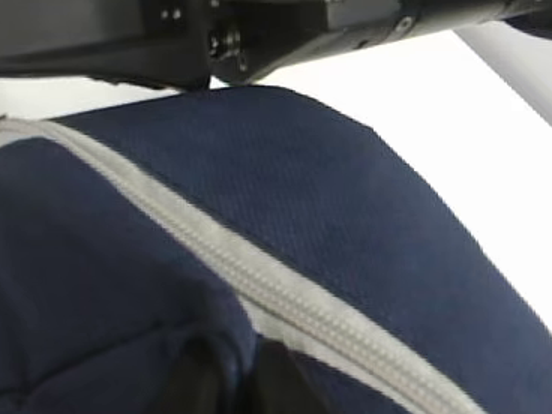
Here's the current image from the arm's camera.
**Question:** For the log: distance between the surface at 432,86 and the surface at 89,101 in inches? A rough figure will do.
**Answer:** 13

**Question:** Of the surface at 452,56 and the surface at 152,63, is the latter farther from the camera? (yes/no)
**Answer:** No

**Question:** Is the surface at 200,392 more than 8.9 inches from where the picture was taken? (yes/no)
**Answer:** No

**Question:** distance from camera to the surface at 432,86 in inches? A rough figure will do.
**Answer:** 26

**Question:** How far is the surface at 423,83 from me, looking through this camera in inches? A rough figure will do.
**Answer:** 26

